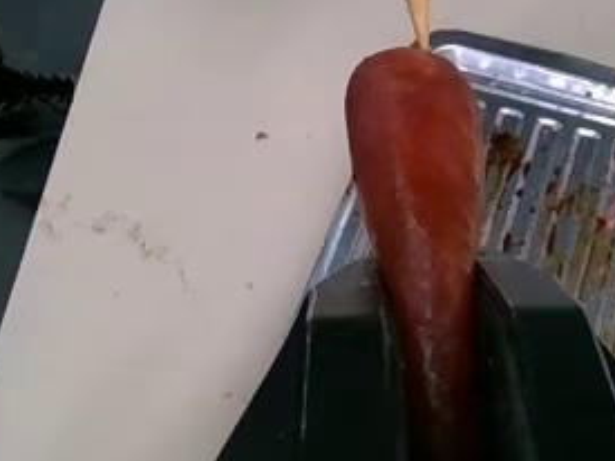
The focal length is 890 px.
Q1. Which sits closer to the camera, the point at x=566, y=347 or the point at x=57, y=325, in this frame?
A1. The point at x=566, y=347

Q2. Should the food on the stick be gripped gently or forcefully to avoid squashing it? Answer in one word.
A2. Gently

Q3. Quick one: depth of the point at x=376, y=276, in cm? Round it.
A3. 9 cm

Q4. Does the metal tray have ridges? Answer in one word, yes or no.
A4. Yes

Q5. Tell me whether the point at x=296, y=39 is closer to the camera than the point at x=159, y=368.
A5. No

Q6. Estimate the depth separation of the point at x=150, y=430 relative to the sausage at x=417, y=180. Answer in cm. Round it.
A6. 15 cm

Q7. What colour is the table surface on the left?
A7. The table surface is off-white.

